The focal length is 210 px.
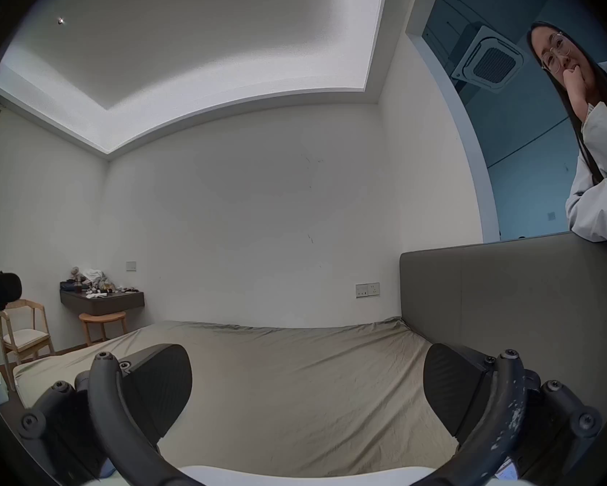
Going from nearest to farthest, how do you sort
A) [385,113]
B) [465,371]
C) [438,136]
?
[465,371], [438,136], [385,113]

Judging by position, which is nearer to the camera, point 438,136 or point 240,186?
point 438,136

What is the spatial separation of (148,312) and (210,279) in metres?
0.846

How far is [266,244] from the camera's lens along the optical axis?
59.01 inches

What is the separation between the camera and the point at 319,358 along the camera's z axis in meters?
0.920

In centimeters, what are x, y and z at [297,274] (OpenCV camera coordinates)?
(-4.2, 22.4, 146.2)

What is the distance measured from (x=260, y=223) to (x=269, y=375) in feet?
3.453

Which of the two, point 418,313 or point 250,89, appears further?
point 250,89

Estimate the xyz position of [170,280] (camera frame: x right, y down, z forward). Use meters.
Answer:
(-1.160, 0.327, 1.545)

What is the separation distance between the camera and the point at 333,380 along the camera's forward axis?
70.4cm

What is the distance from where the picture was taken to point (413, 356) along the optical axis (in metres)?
0.785

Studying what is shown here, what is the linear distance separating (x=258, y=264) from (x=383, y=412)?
1.236m

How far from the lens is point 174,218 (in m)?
1.590

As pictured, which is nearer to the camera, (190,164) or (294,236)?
(294,236)

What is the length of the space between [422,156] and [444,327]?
3.022 feet

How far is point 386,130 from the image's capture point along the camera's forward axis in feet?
4.800

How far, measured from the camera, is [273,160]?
155.7 centimetres

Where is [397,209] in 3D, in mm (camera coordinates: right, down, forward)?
(708, -252, 1440)

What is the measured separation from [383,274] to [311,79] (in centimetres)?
181.2

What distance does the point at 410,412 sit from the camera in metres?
0.427

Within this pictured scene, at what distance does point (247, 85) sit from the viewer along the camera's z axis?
1571 mm

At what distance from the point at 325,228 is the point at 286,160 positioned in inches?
24.65

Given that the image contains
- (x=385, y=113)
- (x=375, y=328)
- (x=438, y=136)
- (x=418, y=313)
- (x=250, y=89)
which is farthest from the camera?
(x=250, y=89)
